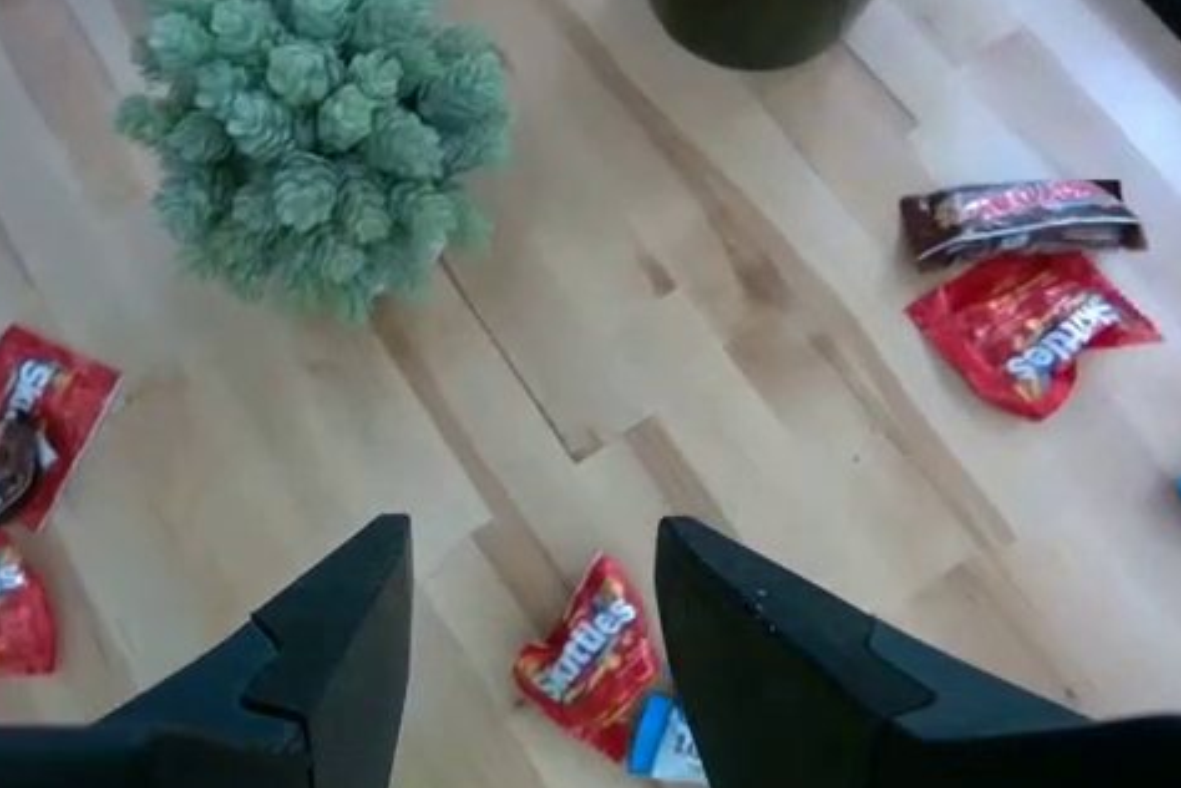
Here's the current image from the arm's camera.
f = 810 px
Q1. What gripper opening do I need for the dark brown candy at (1050, 215) (m)?
A1. About 0.031 m

Q2. How distant is the dark brown candy at (1050, 215) from the red candy at (1012, 317) (m)?
A2. About 0.046 m

Q3. width of the red candy at (1012, 317) (m)?
A3. About 0.077 m

